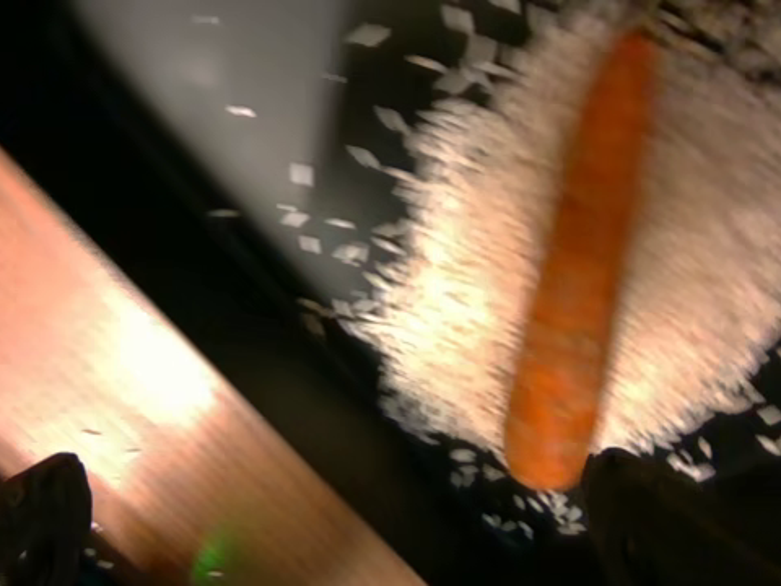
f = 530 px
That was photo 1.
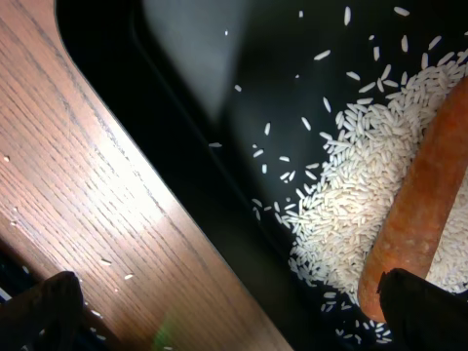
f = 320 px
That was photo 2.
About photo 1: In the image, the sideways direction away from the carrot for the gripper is left.
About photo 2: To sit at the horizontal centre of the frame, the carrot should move left.
